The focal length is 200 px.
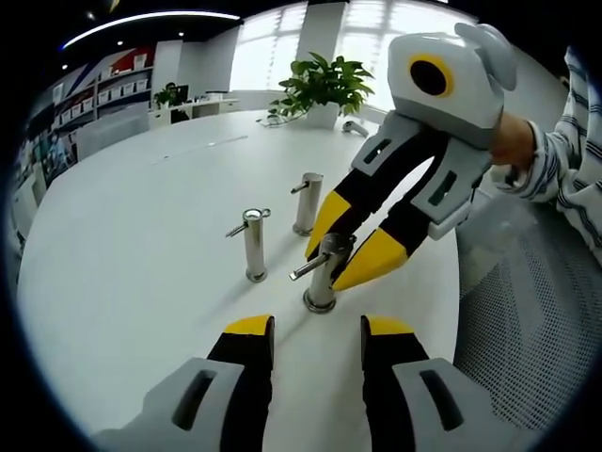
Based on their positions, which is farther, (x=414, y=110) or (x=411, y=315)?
(x=411, y=315)

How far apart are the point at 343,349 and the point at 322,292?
47mm

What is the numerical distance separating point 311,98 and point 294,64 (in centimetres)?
21.7

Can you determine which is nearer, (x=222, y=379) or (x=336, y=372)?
(x=222, y=379)

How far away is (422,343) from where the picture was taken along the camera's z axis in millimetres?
132

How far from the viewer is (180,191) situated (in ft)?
0.808

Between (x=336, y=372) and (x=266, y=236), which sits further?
(x=266, y=236)

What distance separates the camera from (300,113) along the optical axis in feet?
2.353

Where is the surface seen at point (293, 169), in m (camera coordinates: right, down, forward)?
(-0.037, -0.116, 0.361)

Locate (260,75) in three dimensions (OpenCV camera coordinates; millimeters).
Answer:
(-914, -2646, 2560)

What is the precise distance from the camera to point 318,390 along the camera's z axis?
99mm

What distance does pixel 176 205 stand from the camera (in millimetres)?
220

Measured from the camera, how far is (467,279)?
23.8 centimetres

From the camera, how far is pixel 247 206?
0.796ft

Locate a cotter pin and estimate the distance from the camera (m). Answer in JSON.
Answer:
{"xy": [303, 269], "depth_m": 0.107}

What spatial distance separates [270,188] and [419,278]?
0.765ft

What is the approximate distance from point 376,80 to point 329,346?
8.862ft

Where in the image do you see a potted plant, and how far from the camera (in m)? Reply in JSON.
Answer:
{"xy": [320, 85], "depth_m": 0.651}

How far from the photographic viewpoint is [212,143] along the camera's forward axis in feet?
1.450
